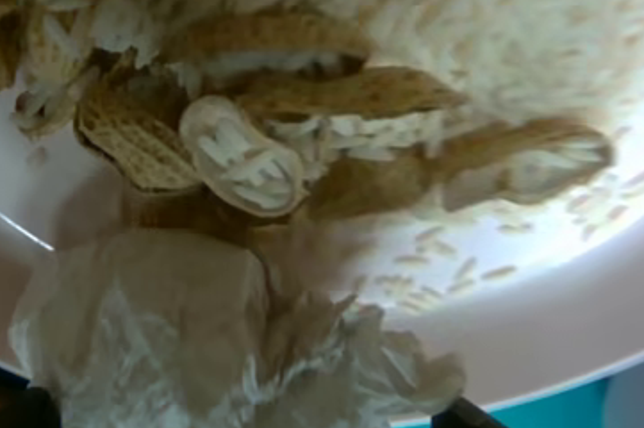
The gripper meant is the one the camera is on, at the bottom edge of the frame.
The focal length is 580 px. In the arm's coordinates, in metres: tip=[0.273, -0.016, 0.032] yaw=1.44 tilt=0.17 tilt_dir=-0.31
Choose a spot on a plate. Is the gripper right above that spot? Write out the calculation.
Plate: pixel (562, 289)
Going straight down, the gripper lands at: (240, 419)
Gap right in the image: about 0.064 m
Gap up in the image: about 0.003 m
Image right, in the arm's axes = (cos(yaw), sin(yaw)) = (cos(1.44), sin(1.44)) = (0.130, 0.991)
Image up, in the arm's axes = (-sin(yaw), cos(yaw)) = (-0.991, 0.130)
Move = gap right * image right + gap up * image up = 0.064 * (0.130, 0.991) + 0.003 * (-0.991, 0.130) = (0.005, 0.064) m
Goal = tip + move = (0.273, -0.016) + (0.005, 0.064) = (0.278, 0.048) m
Distance to move = sqrt(0.005^2 + 0.064^2) = 0.064 m
Lined up (within 0.02 m)? 0.064 >= 0.02, so no
